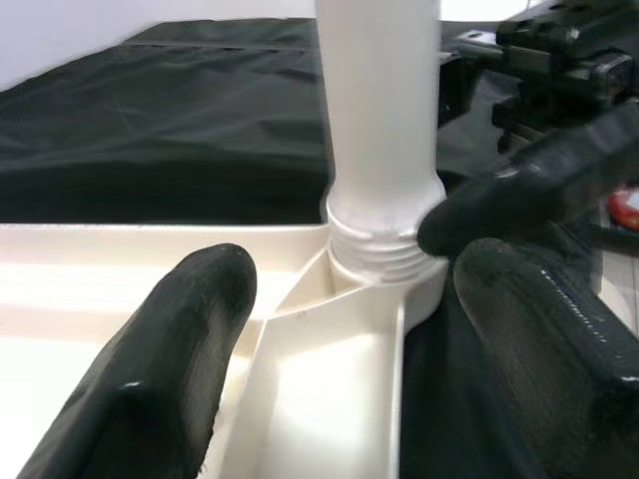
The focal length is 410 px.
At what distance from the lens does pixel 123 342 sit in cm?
6.1

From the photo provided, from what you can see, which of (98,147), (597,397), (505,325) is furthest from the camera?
(98,147)

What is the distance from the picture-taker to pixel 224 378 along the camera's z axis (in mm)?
80

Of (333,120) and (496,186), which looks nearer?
(496,186)

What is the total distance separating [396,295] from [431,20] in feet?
0.361

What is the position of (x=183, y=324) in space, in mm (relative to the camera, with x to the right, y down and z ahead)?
(-23, 14, 64)

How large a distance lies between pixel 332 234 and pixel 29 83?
559 mm

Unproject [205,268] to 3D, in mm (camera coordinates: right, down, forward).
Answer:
(-24, 6, 80)

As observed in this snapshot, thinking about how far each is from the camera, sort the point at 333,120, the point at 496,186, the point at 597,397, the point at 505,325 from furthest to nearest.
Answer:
the point at 333,120
the point at 496,186
the point at 505,325
the point at 597,397

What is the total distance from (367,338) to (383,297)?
0.069 ft

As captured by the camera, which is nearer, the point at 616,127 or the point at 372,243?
the point at 616,127

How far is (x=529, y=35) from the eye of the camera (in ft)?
0.488

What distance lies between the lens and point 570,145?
124 millimetres

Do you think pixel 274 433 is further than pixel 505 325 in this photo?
Yes

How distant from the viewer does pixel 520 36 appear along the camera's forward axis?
0.500 ft

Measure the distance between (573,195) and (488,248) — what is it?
0.052 metres

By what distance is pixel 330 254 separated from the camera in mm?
193

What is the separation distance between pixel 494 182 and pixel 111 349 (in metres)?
0.109

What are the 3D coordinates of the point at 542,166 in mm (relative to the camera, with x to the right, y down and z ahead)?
(64, -22, 121)

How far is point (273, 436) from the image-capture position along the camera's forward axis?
166 mm

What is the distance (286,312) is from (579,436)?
12.2 centimetres

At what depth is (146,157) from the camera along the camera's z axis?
319 mm

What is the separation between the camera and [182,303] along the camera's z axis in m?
0.067
